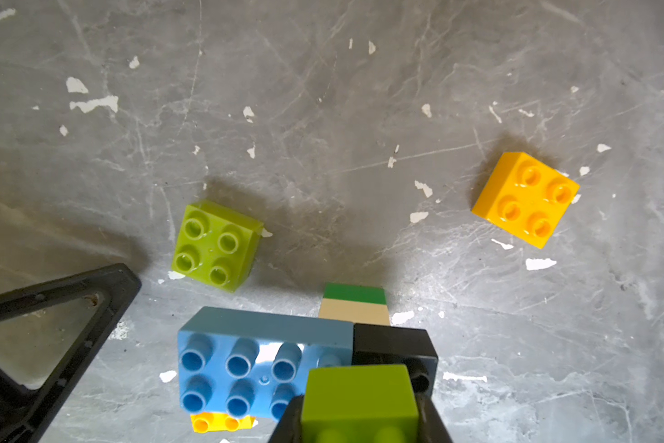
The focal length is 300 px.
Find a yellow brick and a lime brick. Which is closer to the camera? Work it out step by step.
Yellow brick: pixel (528, 195), depth ≈ 14.1 cm
Lime brick: pixel (358, 420), depth ≈ 7.4 cm
Depths: 7.4 < 14.1
Closer: lime brick
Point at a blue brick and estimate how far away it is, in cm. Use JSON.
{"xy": [250, 356], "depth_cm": 10.8}
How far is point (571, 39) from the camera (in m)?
0.146
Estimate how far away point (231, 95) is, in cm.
14.9
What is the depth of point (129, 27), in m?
0.142
